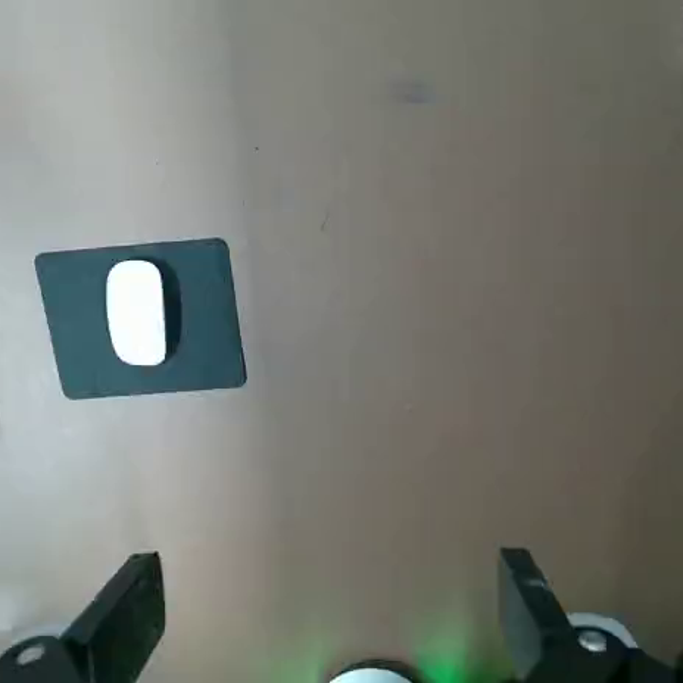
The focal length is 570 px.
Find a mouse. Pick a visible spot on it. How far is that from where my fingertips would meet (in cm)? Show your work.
Where the fingertips would meet: at (335, 555), depth ≈ 15.6 cm
Mouse: at (137, 309), depth ≈ 59.8 cm
Forward = object depth - fingertip depth = 59.8 - 15.6 = 44.2 cm
Right of the fingertips ≈ -23.3 cm
Down from the fingertips ≈ -10.3 cm
Straight-line distance = sqrt(forward^2 + right^2 + down^2) = sqrt(44.2^2 + (-23.3)^2 + (-10.3)^2) = 51.0 cm
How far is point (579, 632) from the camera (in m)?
0.100
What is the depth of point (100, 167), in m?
0.580
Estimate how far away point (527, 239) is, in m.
0.595
